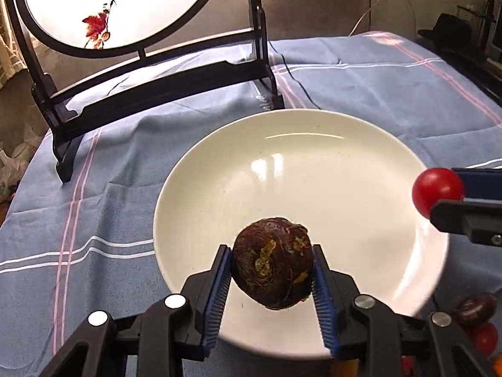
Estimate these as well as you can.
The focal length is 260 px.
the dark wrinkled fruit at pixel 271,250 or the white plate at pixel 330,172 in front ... dark wrinkled fruit
